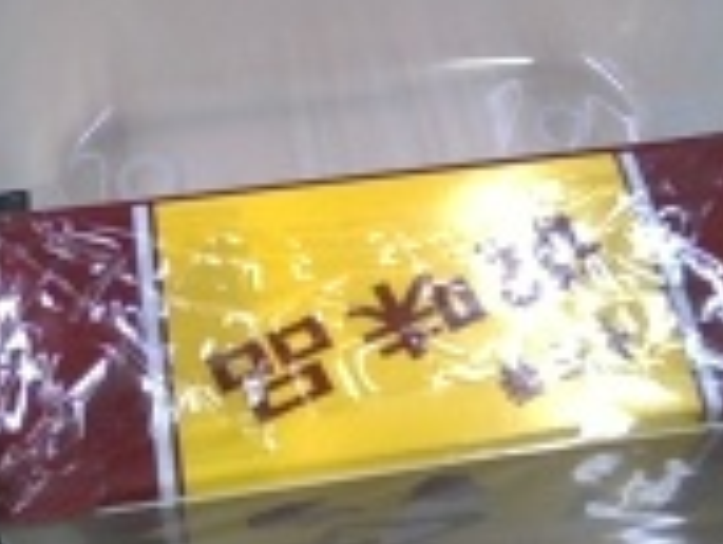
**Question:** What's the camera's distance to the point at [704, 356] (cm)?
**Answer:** 7.7

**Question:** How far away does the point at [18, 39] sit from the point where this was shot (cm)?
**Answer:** 20.2

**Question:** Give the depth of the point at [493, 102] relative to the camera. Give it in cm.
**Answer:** 24.9

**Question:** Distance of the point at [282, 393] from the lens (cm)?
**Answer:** 7.1

